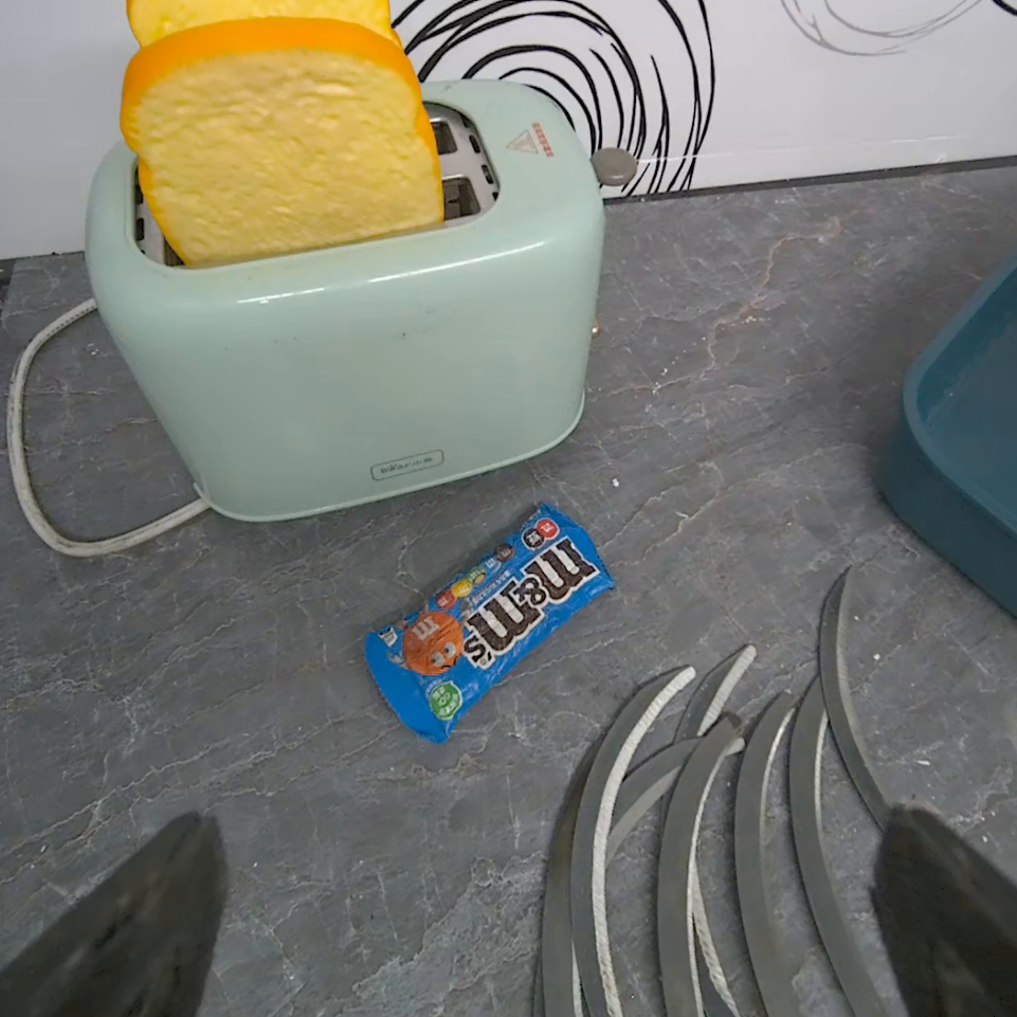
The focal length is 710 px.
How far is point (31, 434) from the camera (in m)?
0.421
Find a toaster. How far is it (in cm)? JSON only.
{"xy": [352, 373], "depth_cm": 31.3}
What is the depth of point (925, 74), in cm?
58.2
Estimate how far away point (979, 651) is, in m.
0.383
